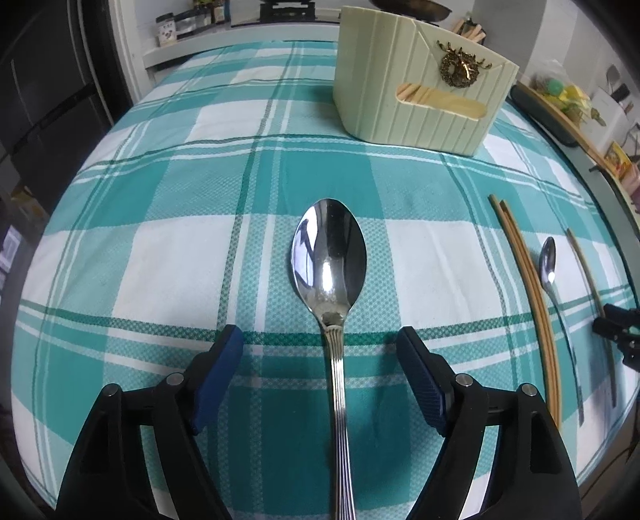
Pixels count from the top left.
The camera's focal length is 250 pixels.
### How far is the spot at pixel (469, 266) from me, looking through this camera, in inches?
about 5.7 in

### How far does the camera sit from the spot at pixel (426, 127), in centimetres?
about 18.3 cm

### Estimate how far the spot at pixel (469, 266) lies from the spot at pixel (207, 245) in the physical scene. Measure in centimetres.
about 17.1 cm

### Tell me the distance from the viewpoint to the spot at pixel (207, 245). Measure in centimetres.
about 14.2 cm

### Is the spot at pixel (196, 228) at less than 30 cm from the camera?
yes

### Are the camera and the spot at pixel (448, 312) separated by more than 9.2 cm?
yes

